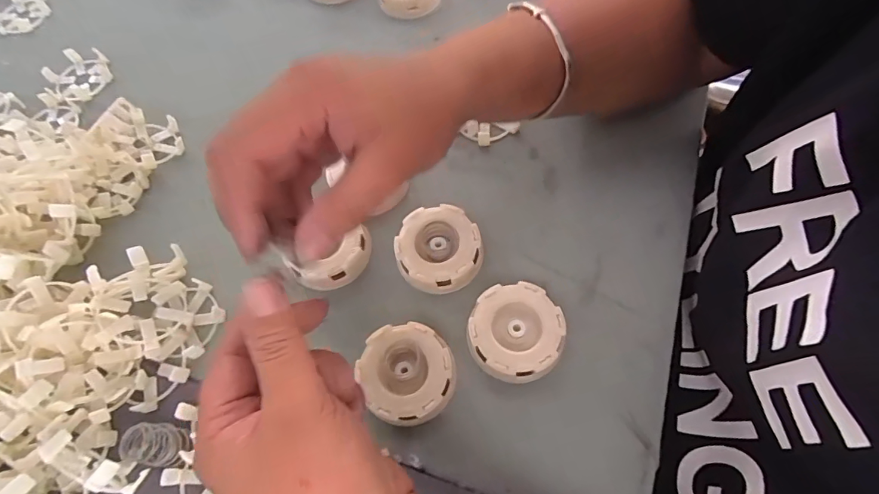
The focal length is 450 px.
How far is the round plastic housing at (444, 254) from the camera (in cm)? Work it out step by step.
Edges: (441, 203), (441, 294)
True size ~ 6.6 cm
Size in the image = 294 - 203 = 91 px
Depth = focal length * true size / size in the image = 450 * 6.6 / 91 = 32.6 cm
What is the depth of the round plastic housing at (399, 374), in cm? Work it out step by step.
Edges: (407, 322), (407, 426)
True size ~ 6.8 cm
Size in the image = 426 - 322 = 104 px
Depth = focal length * true size / size in the image = 450 * 6.8 / 104 = 29.4 cm
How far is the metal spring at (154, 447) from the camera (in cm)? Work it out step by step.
Edges: (118, 444), (190, 445)
True size ~ 4.4 cm
Size in the image = sqrt((190 - 118)**2 + (445 - 444)**2) = 72 px
Depth = focal length * true size / size in the image = 450 * 4.4 / 72 = 27.5 cm
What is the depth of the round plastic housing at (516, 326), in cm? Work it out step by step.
Edges: (519, 281), (519, 383)
True size ~ 6.8 cm
Size in the image = 383 - 281 = 102 px
Depth = focal length * true size / size in the image = 450 * 6.8 / 102 = 30.0 cm
